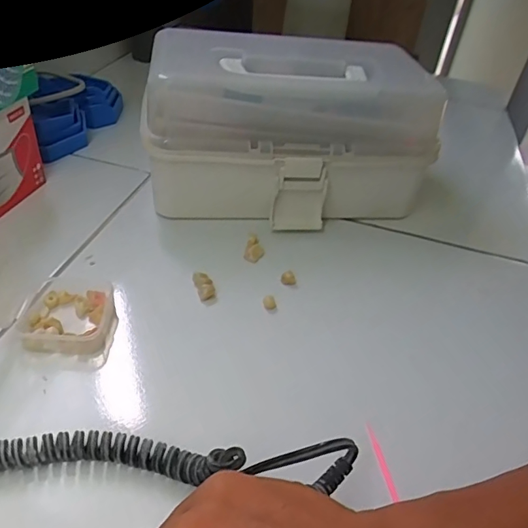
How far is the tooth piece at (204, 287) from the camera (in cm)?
36.7
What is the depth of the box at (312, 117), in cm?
43.2
